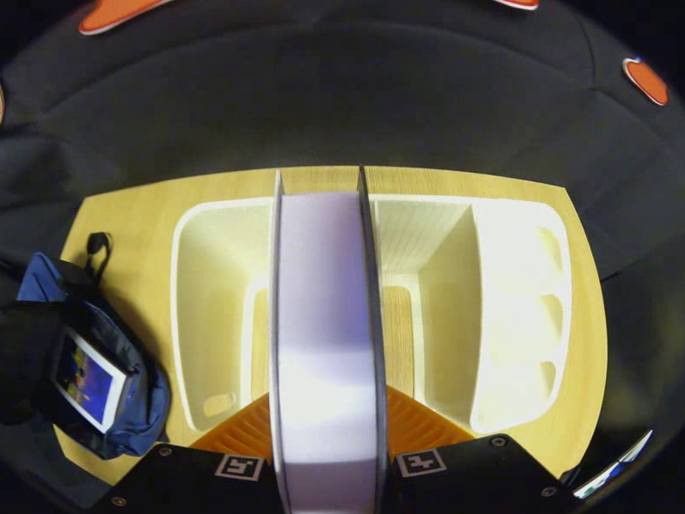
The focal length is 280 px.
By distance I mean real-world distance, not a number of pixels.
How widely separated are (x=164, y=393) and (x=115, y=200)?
0.464 meters

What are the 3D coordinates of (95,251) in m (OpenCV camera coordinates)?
(-0.485, -0.022, 0.379)

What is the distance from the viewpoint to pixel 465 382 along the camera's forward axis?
0.203 metres

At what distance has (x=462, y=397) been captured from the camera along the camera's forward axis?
7.85 inches

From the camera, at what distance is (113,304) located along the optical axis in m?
0.353

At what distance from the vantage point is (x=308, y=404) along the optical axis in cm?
9.4

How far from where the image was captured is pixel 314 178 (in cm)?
42.4

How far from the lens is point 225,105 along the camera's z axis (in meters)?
0.248

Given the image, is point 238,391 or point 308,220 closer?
point 308,220

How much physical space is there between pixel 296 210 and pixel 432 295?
23.0 centimetres

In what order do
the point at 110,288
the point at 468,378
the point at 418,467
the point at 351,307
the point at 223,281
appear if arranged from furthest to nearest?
the point at 110,288
the point at 223,281
the point at 468,378
the point at 351,307
the point at 418,467

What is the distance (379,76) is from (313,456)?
12.95 inches

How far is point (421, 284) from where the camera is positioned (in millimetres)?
347

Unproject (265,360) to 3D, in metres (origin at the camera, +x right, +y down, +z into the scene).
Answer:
(-0.101, 0.155, 0.328)

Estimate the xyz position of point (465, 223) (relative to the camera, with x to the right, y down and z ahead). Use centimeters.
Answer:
(10.7, -3.4, 22.1)

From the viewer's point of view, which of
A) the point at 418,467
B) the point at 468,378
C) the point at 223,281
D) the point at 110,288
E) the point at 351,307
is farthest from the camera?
the point at 110,288

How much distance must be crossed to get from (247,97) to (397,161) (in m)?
0.246

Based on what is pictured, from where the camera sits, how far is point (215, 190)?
424 mm

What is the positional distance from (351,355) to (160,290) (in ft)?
1.285

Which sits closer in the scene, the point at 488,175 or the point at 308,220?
the point at 308,220

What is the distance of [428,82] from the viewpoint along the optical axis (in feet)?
0.713

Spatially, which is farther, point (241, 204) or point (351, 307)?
point (241, 204)

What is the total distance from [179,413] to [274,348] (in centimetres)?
36.2
